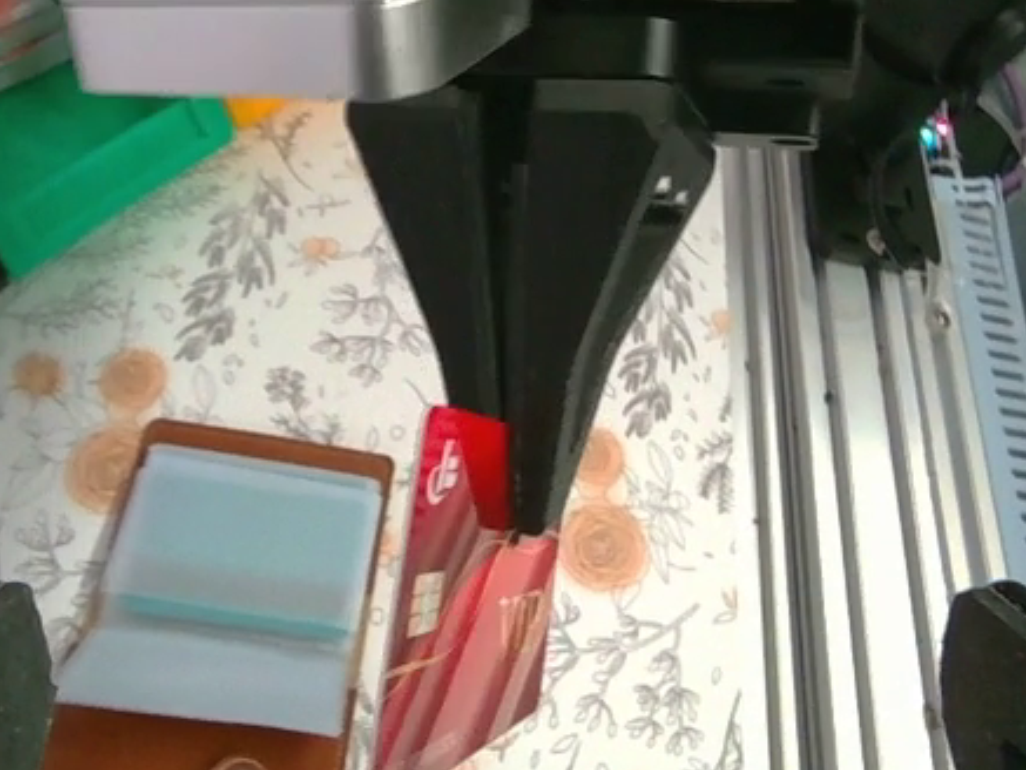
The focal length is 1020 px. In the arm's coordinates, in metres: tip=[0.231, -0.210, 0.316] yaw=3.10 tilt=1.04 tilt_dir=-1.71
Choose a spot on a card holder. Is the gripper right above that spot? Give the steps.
Card holder: at (163, 764)
Where the gripper would land: (427, 756)
Error right in the image: about -0.064 m
Error up in the image: about 0.024 m
Image right, in the arm's axes = (cos(yaw), sin(yaw)) = (cos(3.10), sin(3.10)) = (-0.999, 0.042)
Image up, in the arm's axes = (-sin(yaw), cos(yaw)) = (-0.042, -0.999)
Move = error right * image right + error up * image up = -0.064 * (-0.999, 0.042) + 0.024 * (-0.042, -0.999) = (0.063, -0.027) m
New position = tip + move = (0.231, -0.210) + (0.063, -0.027) = (0.294, -0.237) m
Distance to move = sqrt(0.063^2 + (-0.027)^2) = 0.069 m
Lined up (within 0.02 m)? 0.069 >= 0.02, so no
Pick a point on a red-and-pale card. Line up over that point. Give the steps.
Red-and-pale card: at (473, 592)
Where the gripper would land: (427, 756)
Error right in the image: about 0.007 m
Error up in the image: about 0.024 m
Image right, in the arm's axes = (cos(yaw), sin(yaw)) = (cos(3.10), sin(3.10)) = (-0.999, 0.042)
Image up, in the arm's axes = (-sin(yaw), cos(yaw)) = (-0.042, -0.999)
Move = error right * image right + error up * image up = 0.007 * (-0.999, 0.042) + 0.024 * (-0.042, -0.999) = (-0.008, -0.024) m
New position = tip + move = (0.231, -0.210) + (-0.008, -0.024) = (0.223, -0.234) m
Distance to move = sqrt((-0.008)^2 + (-0.024)^2) = 0.025 m
Already lined up (within 0.02 m)? 0.025 >= 0.02, so no
